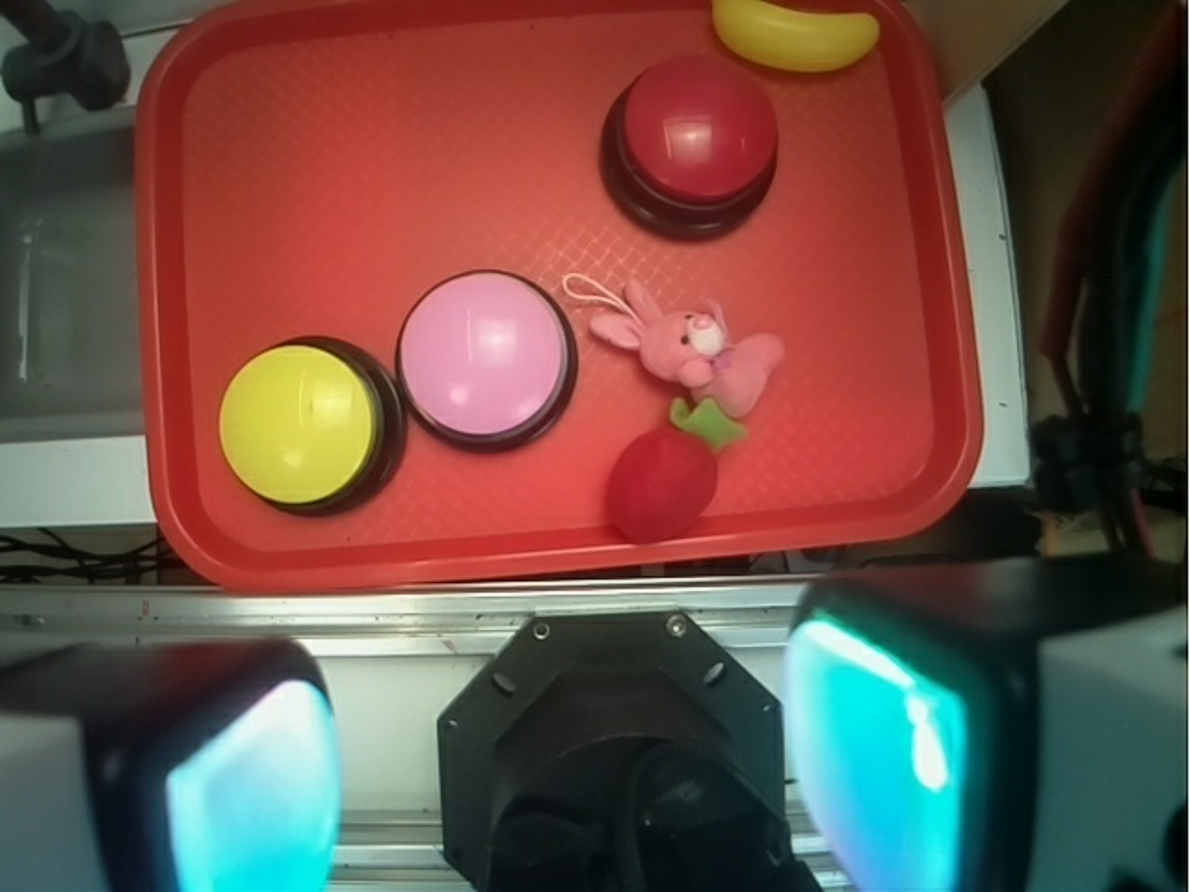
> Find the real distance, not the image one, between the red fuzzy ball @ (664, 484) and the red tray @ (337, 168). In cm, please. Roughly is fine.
23
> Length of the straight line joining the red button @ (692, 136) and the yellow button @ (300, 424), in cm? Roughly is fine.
22
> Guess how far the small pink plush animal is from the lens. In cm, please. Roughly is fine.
27
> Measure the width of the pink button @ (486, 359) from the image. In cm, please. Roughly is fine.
8
